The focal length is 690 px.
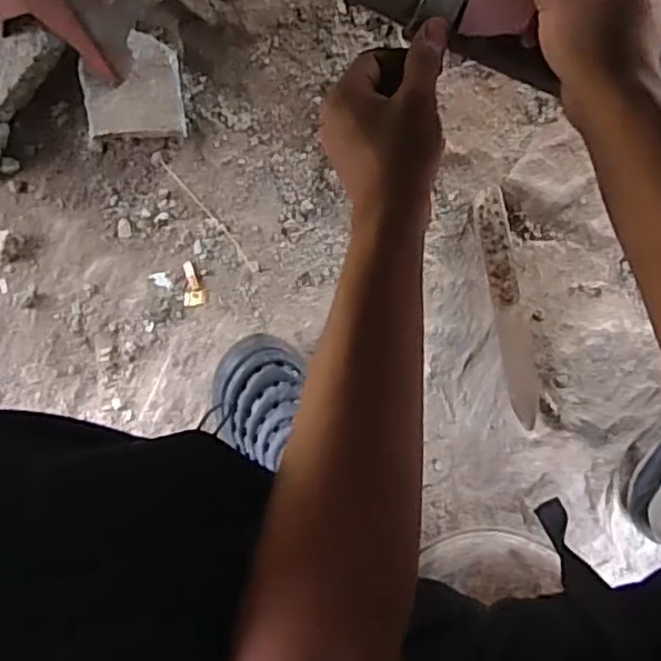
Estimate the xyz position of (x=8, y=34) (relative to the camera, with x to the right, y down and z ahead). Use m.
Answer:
(-0.328, -0.304, 0.678)

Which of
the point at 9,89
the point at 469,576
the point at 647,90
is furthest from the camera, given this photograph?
the point at 9,89

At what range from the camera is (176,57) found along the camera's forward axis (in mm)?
695

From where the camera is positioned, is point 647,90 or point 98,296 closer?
point 647,90

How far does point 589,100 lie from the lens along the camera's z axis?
1.202 feet

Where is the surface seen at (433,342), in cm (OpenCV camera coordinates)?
(10.4, 0.8, 69.7)

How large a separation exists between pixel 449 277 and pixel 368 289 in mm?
332

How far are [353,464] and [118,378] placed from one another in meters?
0.460

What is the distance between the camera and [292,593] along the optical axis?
34.0 centimetres

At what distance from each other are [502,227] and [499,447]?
0.222 meters

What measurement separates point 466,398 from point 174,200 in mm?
369

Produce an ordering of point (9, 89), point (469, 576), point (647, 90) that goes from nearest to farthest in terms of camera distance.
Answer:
1. point (647, 90)
2. point (469, 576)
3. point (9, 89)

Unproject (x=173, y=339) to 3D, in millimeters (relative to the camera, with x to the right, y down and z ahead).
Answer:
(-165, 5, 741)

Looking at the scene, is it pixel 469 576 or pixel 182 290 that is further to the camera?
pixel 182 290

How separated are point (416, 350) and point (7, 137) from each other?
0.565 meters

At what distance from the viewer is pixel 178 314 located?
0.742 metres

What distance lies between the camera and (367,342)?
372 mm

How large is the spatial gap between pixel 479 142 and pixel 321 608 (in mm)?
486

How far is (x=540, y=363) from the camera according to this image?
2.272 feet

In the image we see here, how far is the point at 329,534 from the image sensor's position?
1.147 feet

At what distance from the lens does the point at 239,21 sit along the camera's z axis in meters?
0.678

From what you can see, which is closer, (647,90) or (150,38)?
(647,90)

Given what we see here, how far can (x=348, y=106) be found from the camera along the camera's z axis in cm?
40.5
